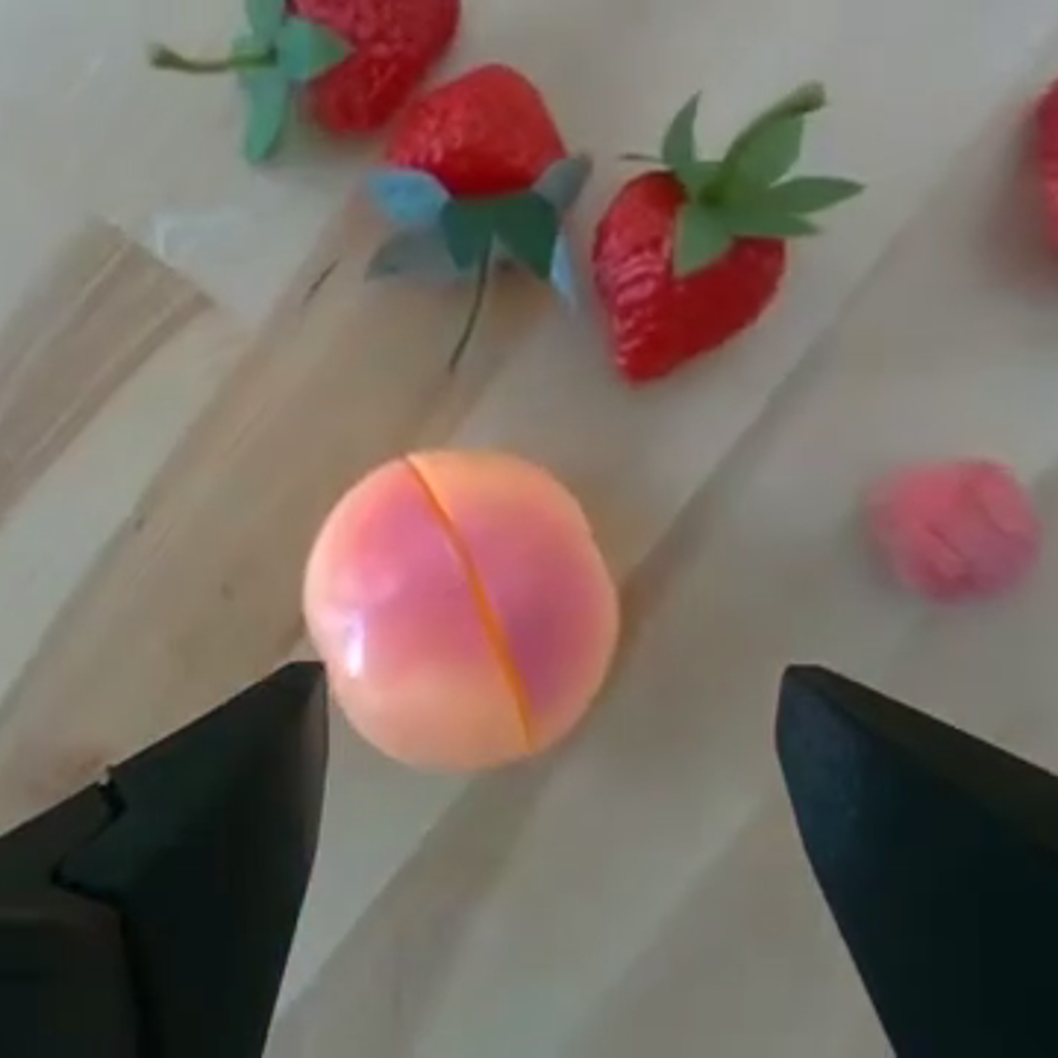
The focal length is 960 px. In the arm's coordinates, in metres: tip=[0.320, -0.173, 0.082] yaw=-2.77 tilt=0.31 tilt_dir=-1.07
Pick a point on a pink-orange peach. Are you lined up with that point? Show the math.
Pink-orange peach: pixel (462, 612)
Where the gripper would land: (544, 643)
Error right in the picture ~ -0.014 m
Error up in the picture ~ 0.005 m
Picture right, in the arm's axes = (cos(yaw), sin(yaw)) = (cos(-2.77), sin(-2.77)) = (-0.932, -0.363)
Picture up, in the arm's axes = (-sin(yaw), cos(yaw)) = (0.363, -0.932)
Move = error right * picture right + error up * picture up = -0.014 * (-0.932, -0.363) + 0.005 * (0.363, -0.932) = (0.015, 0.000) m
New position = tip + move = (0.320, -0.173) + (0.015, 0.000) = (0.335, -0.173) m
Length of the move = sqrt(0.015**2 + 0.000**2) = 0.015 m
Lined up (within 0.02 m)? 0.015 < 0.02, so yes
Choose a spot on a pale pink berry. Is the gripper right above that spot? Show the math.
Pale pink berry: pixel (956, 530)
Where the gripper would land: (544, 643)
Error right in the picture ~ 0.072 m
Error up in the picture ~ 0.018 m
Picture right, in the arm's axes = (cos(yaw), sin(yaw)) = (cos(-2.77), sin(-2.77)) = (-0.932, -0.363)
Picture up, in the arm's axes = (-sin(yaw), cos(yaw)) = (0.363, -0.932)
Move = error right * picture right + error up * picture up = 0.072 * (-0.932, -0.363) + 0.018 * (0.363, -0.932) = (-0.061, -0.043) m
New position = tip + move = (0.320, -0.173) + (-0.061, -0.043) = (0.259, -0.216) m
Length of the move = sqrt((-0.061)**2 + (-0.043)**2) = 0.075 m
Lined up (within 0.02 m)? 0.075 >= 0.02, so no
